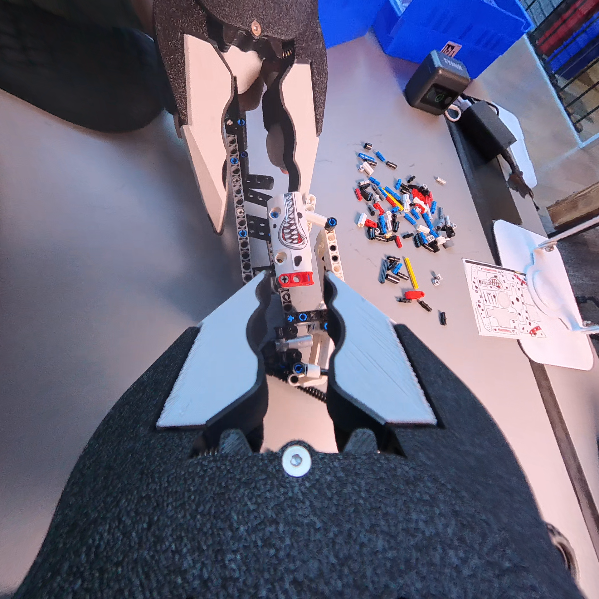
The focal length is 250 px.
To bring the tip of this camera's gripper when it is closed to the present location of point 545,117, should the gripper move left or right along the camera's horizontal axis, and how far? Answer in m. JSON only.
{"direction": "right", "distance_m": 2.638}

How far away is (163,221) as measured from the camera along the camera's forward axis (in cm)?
21.6

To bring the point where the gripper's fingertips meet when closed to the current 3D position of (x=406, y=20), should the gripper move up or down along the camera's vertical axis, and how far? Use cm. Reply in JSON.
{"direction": "up", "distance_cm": 42.3}

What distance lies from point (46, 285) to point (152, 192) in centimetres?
10.7

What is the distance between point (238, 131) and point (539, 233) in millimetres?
540

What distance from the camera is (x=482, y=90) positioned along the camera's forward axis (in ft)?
1.798

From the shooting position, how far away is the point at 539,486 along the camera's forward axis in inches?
10.80

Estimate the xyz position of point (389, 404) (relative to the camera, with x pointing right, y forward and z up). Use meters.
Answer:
(0.024, 0.067, -0.028)

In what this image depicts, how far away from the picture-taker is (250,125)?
0.283 meters

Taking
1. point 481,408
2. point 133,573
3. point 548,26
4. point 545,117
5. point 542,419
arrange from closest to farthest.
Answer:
point 133,573 < point 481,408 < point 542,419 < point 545,117 < point 548,26

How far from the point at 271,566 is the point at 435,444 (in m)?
0.041

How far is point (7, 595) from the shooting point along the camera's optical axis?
12.9 centimetres

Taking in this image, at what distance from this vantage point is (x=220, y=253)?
226mm

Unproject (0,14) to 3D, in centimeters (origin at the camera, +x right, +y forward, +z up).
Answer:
(-23.4, 19.7, 22.3)

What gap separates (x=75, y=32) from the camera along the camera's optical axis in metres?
0.216

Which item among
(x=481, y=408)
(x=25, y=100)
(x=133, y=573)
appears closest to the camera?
(x=133, y=573)

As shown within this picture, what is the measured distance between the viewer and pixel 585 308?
1.793 meters

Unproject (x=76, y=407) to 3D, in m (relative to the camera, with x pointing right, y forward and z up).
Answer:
(-0.142, 0.160, -0.069)

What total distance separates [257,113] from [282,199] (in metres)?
0.208

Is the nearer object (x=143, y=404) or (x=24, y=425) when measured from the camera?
(x=143, y=404)

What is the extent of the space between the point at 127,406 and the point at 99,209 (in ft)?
0.664

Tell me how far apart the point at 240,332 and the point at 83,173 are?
0.733 feet

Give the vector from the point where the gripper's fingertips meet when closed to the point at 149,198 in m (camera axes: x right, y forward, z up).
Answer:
(-0.130, 0.065, 0.073)

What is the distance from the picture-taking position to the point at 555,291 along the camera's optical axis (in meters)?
0.389

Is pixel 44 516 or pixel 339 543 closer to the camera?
pixel 339 543

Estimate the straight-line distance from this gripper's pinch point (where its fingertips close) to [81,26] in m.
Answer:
0.301

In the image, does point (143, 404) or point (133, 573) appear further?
point (143, 404)
